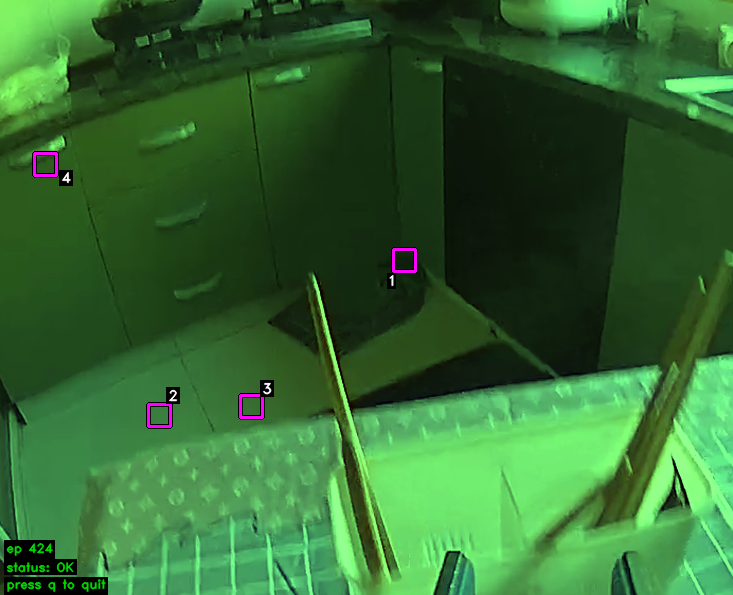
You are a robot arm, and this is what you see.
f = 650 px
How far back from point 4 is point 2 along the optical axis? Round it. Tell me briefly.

Something like 0.2 meters.

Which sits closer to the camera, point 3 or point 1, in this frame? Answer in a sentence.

That's point 3.

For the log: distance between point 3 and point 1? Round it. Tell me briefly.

Approximately 0.7 meters.

